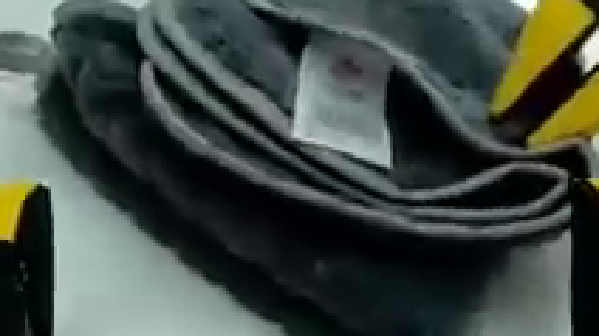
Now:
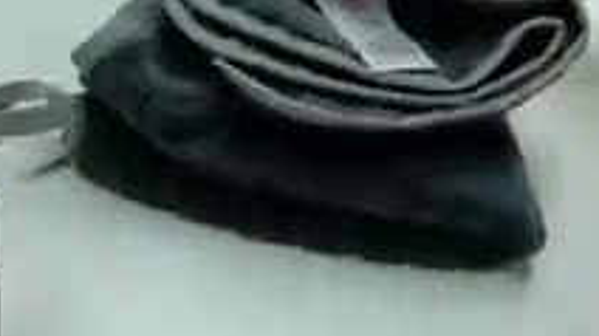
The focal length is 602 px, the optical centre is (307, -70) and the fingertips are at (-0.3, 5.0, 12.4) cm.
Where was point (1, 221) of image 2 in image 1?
[55, 224]
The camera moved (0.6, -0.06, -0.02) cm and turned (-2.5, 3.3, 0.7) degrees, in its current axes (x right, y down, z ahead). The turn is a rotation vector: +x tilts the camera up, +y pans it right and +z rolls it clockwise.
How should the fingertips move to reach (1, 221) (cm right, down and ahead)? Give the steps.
Same point in image 1: (55, 224)
Lens distortion: too large to triangulate
Depth by eye ≈ 14.5 cm
Right of the camera ≈ -9.0 cm
Down from the camera ≈ 8.5 cm
From the fingertips = (right, down, depth) - fingertips = (-9.0, 8.5, 14.5) - (-0.3, 5.0, 12.4) = (-8.7, 3.5, 2.1) cm
Would closing now pinch that exact spot? no
